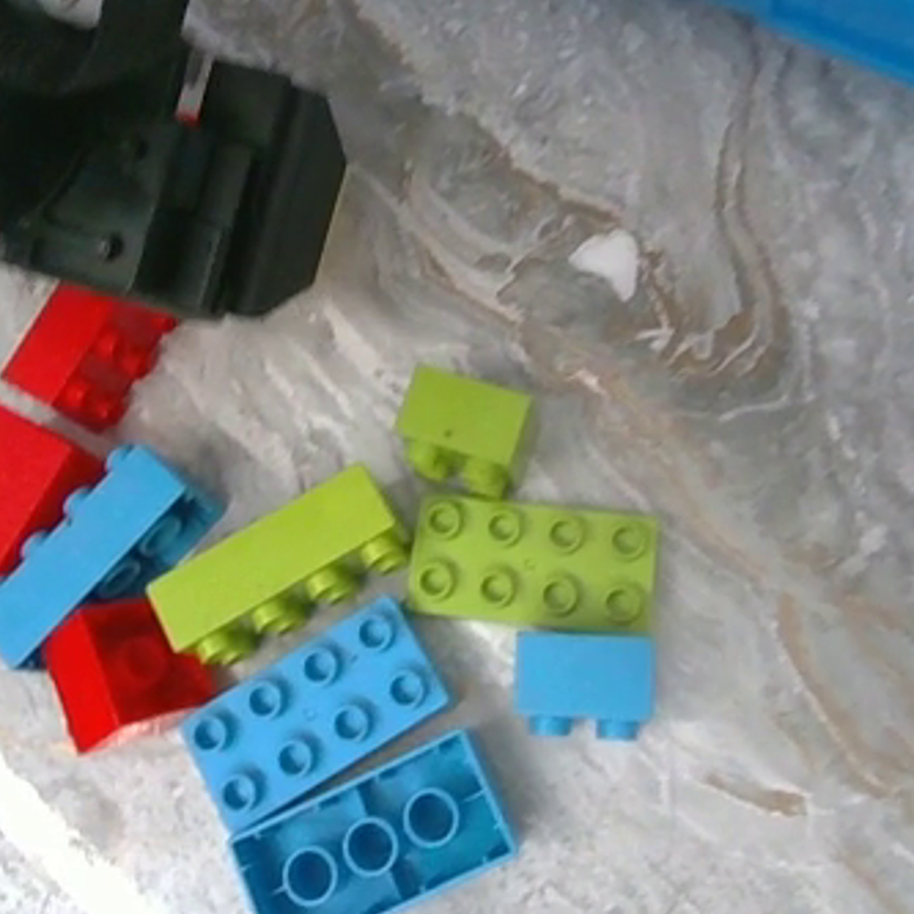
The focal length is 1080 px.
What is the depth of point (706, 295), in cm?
30.5
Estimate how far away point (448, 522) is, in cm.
28.5
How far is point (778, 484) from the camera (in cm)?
28.7
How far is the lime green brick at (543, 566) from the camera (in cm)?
28.2
